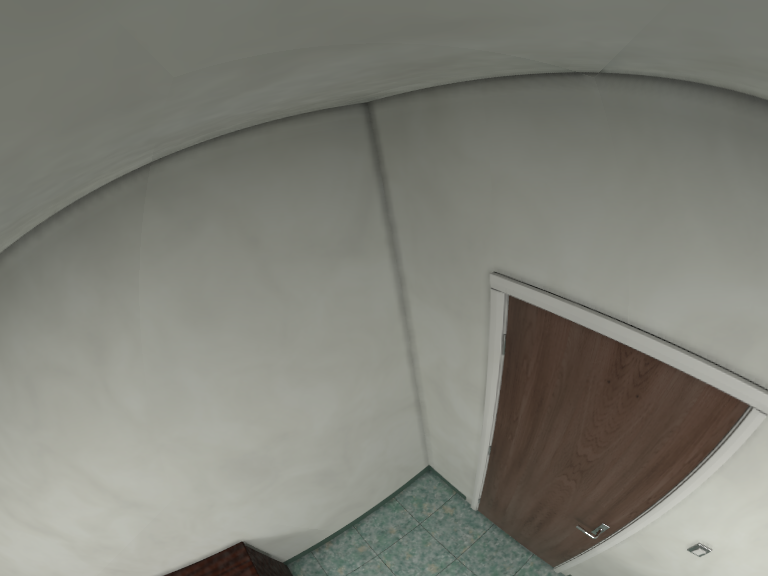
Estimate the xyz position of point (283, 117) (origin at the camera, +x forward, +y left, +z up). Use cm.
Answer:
(83.6, 31.3, 53.1)

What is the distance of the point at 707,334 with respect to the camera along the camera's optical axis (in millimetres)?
406

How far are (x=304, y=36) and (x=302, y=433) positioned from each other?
1475 mm

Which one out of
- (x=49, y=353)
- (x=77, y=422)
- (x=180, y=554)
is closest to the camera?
(x=49, y=353)

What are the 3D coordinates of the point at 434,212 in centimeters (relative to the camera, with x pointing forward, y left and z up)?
(100.1, -16.7, 25.0)

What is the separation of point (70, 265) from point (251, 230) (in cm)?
60.7

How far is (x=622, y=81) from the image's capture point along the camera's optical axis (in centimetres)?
37.2

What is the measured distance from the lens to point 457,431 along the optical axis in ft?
5.162

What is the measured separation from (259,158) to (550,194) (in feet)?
2.702

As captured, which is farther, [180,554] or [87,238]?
[180,554]

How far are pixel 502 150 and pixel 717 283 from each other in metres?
0.594

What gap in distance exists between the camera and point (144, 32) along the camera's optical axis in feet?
0.260

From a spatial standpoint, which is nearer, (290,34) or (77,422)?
(290,34)

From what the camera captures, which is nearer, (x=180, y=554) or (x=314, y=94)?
(x=314, y=94)

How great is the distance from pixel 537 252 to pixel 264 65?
738 mm

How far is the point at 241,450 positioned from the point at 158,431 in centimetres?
38.6

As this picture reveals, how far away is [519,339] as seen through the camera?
36.29 inches

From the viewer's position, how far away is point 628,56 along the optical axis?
23.1 centimetres

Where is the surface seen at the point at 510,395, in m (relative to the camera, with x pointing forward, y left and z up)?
(1.069, -0.481, -0.408)

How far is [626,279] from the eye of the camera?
55.5 cm

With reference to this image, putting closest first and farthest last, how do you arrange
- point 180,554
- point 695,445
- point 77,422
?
1. point 695,445
2. point 77,422
3. point 180,554

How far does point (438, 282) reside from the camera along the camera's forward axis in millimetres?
1154

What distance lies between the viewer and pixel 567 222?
633mm
